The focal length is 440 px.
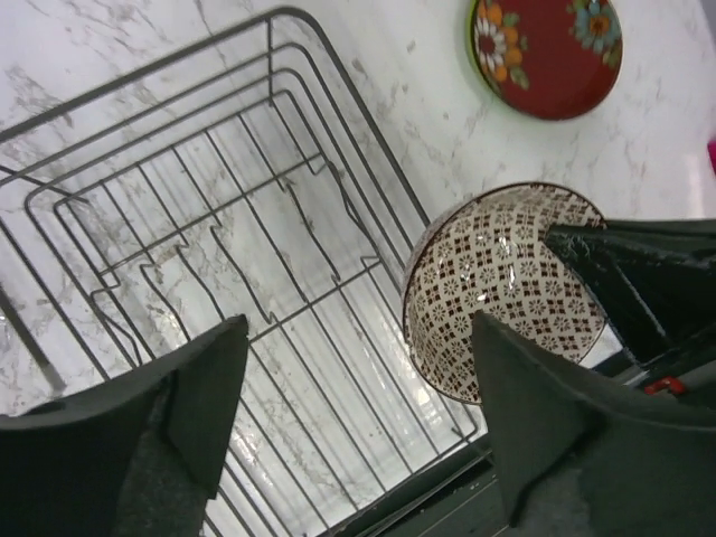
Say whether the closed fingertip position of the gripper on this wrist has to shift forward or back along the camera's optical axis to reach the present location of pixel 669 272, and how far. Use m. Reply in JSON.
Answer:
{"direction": "forward", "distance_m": 0.036}

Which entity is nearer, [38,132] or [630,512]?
[630,512]

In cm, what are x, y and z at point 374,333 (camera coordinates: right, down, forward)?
(0.9, 6.1, 42.0)

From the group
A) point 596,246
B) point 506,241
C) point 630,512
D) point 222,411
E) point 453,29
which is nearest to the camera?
point 630,512

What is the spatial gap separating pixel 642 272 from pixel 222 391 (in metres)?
0.186

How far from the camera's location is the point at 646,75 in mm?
476

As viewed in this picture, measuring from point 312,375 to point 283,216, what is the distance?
0.487 feet

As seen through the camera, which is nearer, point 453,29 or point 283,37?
point 283,37

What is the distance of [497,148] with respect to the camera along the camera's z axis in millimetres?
440

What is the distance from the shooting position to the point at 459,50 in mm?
426

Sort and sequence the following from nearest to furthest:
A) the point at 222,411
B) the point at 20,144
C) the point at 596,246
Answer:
1. the point at 222,411
2. the point at 596,246
3. the point at 20,144

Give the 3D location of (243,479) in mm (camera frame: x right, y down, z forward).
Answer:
(-111, 191, 398)

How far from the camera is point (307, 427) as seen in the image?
40.9 cm

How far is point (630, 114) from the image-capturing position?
1.555 ft

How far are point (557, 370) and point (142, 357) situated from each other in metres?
0.368

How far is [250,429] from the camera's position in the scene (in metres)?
0.397

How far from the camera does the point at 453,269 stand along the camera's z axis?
0.244 metres

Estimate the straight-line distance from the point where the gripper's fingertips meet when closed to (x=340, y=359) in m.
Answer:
0.273

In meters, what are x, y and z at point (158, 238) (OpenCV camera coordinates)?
(-0.176, -0.027, 0.372)

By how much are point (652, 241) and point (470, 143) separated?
0.884 ft

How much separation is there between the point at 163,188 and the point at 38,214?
9.8 centimetres

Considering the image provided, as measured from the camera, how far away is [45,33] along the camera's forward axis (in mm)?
346

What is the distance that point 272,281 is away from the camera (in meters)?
0.395

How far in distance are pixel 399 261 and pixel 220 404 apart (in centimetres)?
31.9

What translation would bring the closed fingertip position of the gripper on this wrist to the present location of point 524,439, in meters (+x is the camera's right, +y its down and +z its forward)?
(0.036, 0.018, -0.056)

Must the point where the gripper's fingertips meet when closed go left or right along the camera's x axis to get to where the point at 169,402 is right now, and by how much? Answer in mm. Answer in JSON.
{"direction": "left", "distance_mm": 36}

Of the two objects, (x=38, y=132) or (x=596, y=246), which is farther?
(x=38, y=132)
